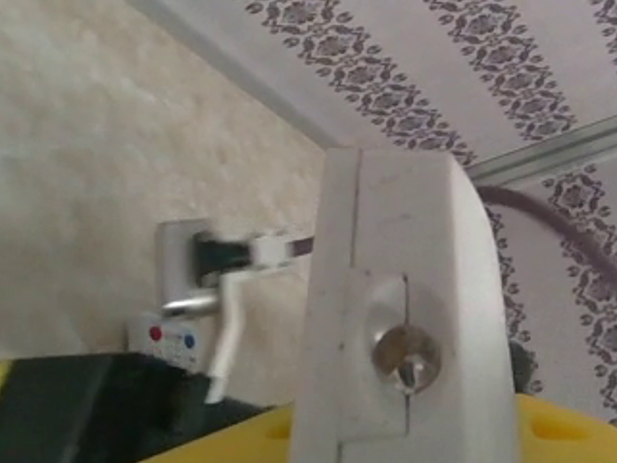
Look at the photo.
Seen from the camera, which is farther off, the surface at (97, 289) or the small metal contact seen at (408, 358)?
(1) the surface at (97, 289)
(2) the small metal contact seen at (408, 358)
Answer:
1
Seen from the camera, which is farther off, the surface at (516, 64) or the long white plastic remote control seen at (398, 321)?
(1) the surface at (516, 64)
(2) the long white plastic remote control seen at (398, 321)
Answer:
1
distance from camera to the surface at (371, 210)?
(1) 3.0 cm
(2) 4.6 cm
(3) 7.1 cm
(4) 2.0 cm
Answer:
3
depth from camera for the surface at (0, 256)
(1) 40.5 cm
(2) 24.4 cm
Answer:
1
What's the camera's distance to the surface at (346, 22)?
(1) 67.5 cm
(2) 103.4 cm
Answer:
1
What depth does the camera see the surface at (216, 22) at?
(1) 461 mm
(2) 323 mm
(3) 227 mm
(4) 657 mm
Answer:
4
